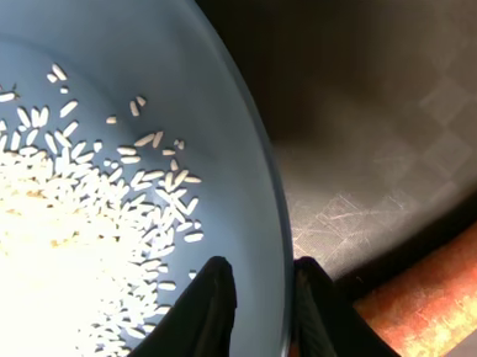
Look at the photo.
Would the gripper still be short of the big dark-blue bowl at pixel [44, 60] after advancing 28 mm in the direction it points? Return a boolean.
True
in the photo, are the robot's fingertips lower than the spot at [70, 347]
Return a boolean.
False
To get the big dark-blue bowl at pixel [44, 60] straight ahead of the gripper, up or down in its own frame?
Up
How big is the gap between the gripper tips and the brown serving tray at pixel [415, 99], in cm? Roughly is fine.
Approx. 7 cm
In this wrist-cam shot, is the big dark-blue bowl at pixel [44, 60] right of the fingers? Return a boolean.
False
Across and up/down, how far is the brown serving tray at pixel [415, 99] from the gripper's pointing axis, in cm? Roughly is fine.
Right 5 cm, up 3 cm
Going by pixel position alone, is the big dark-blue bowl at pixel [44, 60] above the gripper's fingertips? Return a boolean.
True
